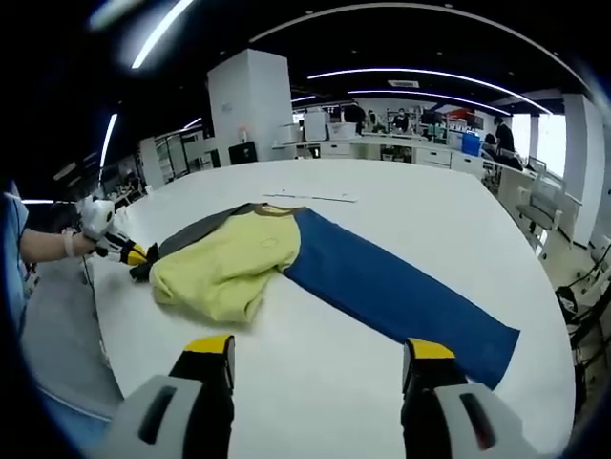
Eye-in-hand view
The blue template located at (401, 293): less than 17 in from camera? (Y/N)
Y
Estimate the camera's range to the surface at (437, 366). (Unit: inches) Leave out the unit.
2.7
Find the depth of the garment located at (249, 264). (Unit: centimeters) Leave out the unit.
26.5
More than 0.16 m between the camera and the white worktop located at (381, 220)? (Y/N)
Y
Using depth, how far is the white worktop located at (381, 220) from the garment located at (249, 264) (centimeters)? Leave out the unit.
26.2
